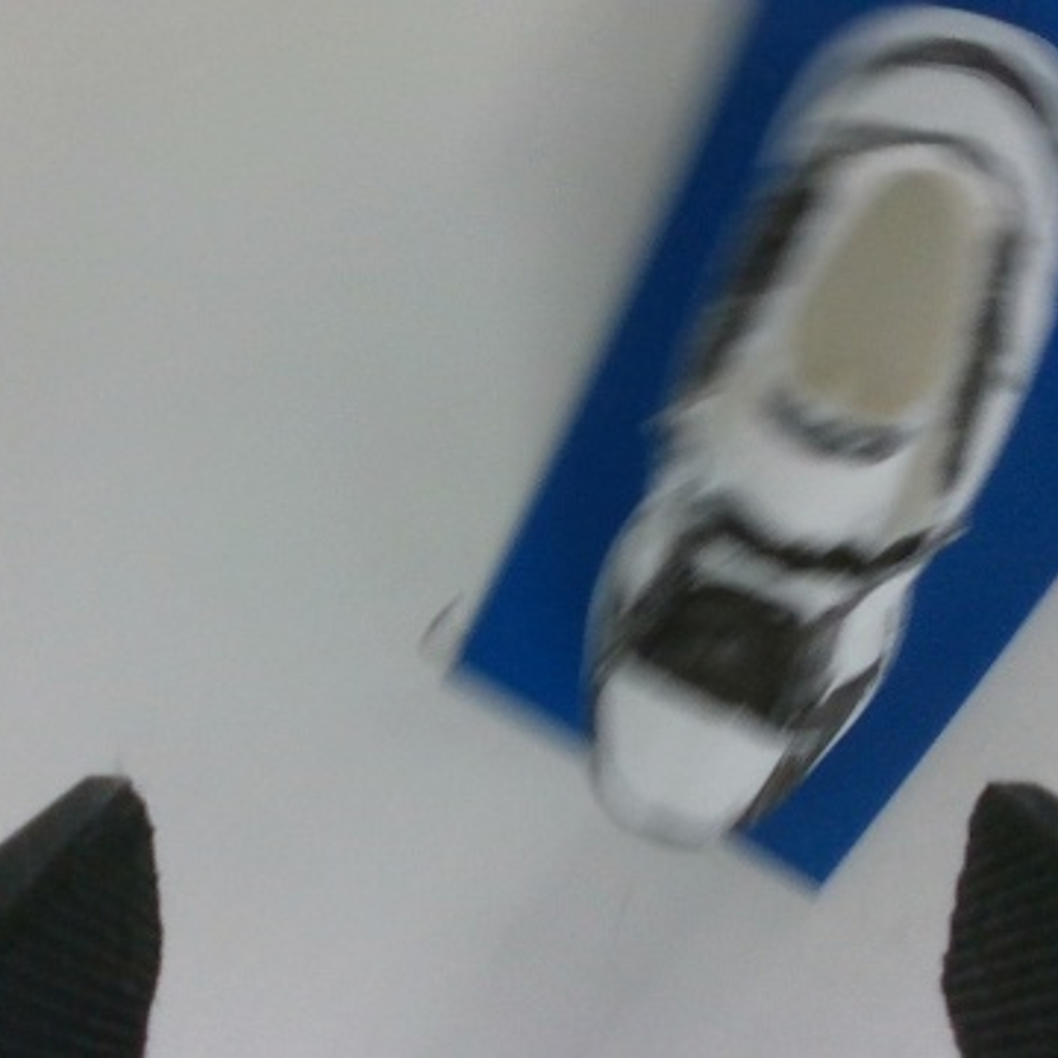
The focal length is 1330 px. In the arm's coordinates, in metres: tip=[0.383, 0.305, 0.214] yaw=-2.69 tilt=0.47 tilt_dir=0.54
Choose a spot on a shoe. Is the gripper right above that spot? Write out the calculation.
Shoe: at (753, 530)
Going straight down, the gripper lands at: (870, 447)
Error right in the picture: about -0.018 m
Error up in the picture: about -0.019 m
Picture right, in the arm's axes = (cos(yaw), sin(yaw)) = (cos(-2.69), sin(-2.69)) = (-0.900, -0.436)
Picture up, in the arm's axes = (-sin(yaw), cos(yaw)) = (0.436, -0.900)
Move = error right * picture right + error up * picture up = -0.018 * (-0.900, -0.436) + (-0.019) * (0.436, -0.900) = (0.008, 0.025) m
New position = tip + move = (0.383, 0.305) + (0.008, 0.025) = (0.391, 0.330) m
Length of the move = sqrt(0.008^2 + 0.025^2) = 0.026 m
Lined up (within 0.02 m)? 0.026 >= 0.02, so no
